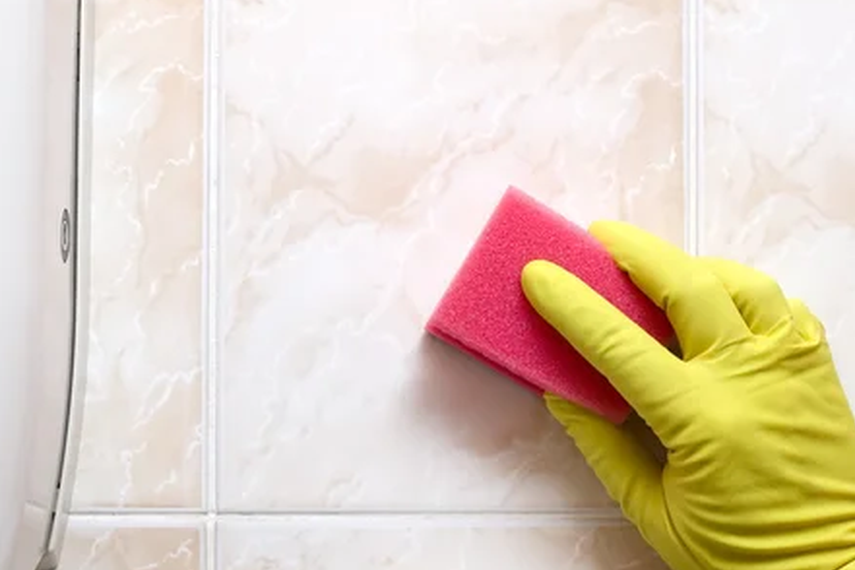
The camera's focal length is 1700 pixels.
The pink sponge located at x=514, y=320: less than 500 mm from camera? no
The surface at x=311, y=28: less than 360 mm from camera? no
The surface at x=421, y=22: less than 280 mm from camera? no
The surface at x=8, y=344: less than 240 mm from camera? no
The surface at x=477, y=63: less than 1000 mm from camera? yes
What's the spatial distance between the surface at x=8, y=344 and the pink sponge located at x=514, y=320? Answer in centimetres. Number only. 19.4
